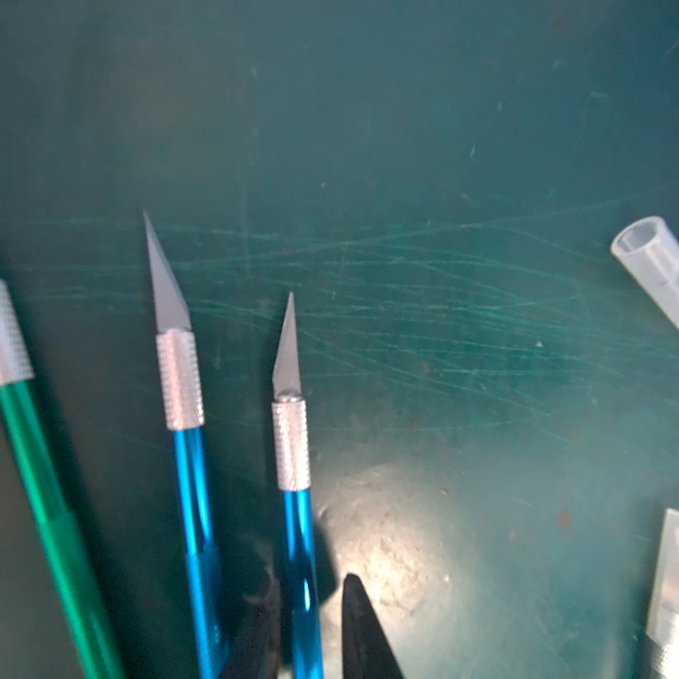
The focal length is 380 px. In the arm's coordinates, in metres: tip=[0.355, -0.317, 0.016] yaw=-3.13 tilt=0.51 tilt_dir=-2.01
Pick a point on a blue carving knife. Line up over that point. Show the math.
Blue carving knife: pixel (293, 447)
Spot straight below the gripper: (311, 576)
Gap right in the image ≈ -0.005 m
Gap up in the image ≈ 0.031 m
Image right, in the arm's axes = (cos(yaw), sin(yaw)) = (cos(-3.13), sin(-3.13)) = (-1.000, -0.012)
Image up, in the arm's axes = (-sin(yaw), cos(yaw)) = (0.012, -1.000)
Move = gap right * image right + gap up * image up = -0.005 * (-1.000, -0.012) + 0.031 * (0.012, -1.000) = (0.005, -0.031) m
Target = tip + move = (0.355, -0.317) + (0.005, -0.031) = (0.360, -0.348) m
Length of the move = sqrt(0.005^2 + (-0.031)^2) = 0.031 m
Lined up to begin with (within 0.02 m)? 0.031 >= 0.02, so no
